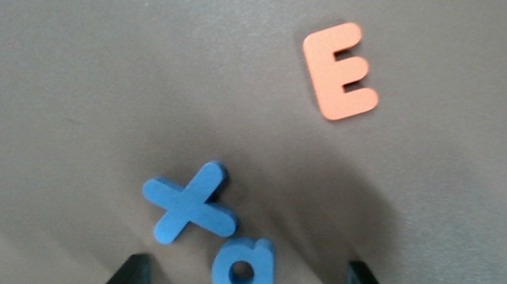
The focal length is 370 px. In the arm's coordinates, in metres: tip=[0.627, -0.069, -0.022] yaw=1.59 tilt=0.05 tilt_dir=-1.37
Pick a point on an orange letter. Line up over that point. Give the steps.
Orange letter: pixel (341, 72)
Where the gripper would land: (249, 277)
Gap right in the image ≈ 0.039 m
Gap up in the image ≈ 0.088 m
Image right, in the arm's axes = (cos(yaw), sin(yaw)) = (cos(1.59), sin(1.59)) = (-0.019, 1.000)
Image up, in the arm's axes = (-sin(yaw), cos(yaw)) = (-1.000, -0.019)
Move = gap right × image right + gap up × image up = 0.039 × (-0.019, 1.000) + 0.088 × (-1.000, -0.019) = (-0.089, 0.037) m
Target = tip + move = (0.627, -0.069) + (-0.089, 0.037) = (0.538, -0.032) m
Length of the move = √((-0.089)² + 0.037²) = 0.096 m
Lined up already (within 0.02 m)? 0.096 ≥ 0.02, so no
